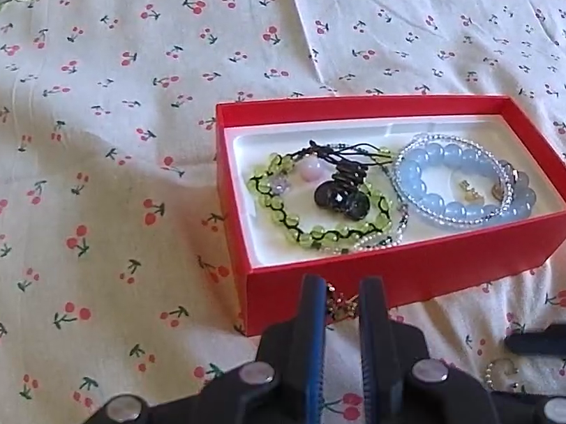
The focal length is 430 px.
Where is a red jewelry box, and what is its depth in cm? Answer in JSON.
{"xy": [456, 261], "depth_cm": 18.2}
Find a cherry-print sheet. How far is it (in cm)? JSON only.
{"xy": [18, 258], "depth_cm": 17.2}
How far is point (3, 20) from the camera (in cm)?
25.6
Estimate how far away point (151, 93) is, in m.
0.26
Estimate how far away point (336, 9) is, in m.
0.34
